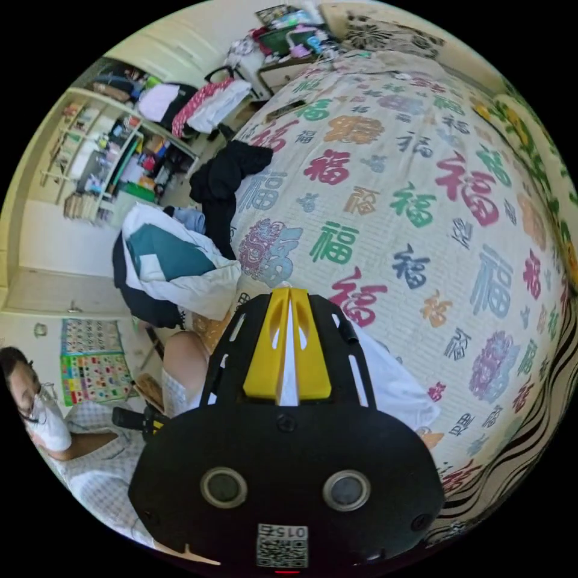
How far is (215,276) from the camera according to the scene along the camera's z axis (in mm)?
434

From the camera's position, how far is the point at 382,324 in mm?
294

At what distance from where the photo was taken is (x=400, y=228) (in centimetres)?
28.5

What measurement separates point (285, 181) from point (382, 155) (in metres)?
0.27

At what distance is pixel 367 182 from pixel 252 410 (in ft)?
1.45

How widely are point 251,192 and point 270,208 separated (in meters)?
0.10

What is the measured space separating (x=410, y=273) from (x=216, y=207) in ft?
1.71

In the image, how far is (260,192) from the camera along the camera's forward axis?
1.434 ft

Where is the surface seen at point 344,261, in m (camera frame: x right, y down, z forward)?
(0.114, -0.066, 0.333)

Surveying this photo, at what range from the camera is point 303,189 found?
0.38 m

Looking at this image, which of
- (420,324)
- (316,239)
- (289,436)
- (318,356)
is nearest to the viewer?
(289,436)

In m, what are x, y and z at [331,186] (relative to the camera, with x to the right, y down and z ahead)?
(0.102, -0.256, 0.351)

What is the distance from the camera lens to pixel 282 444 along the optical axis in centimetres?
3.8

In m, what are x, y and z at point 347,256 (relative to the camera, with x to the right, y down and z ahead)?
(0.121, -0.076, 0.330)

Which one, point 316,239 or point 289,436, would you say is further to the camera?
point 316,239

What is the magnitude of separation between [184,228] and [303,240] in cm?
32.2

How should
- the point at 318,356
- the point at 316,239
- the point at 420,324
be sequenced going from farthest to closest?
1. the point at 316,239
2. the point at 420,324
3. the point at 318,356

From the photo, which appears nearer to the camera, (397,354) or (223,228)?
(397,354)

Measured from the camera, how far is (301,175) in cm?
38.6

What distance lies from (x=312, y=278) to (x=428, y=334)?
0.27 meters

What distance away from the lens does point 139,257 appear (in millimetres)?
339

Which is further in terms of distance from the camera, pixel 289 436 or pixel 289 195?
pixel 289 195

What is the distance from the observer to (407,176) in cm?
27.3
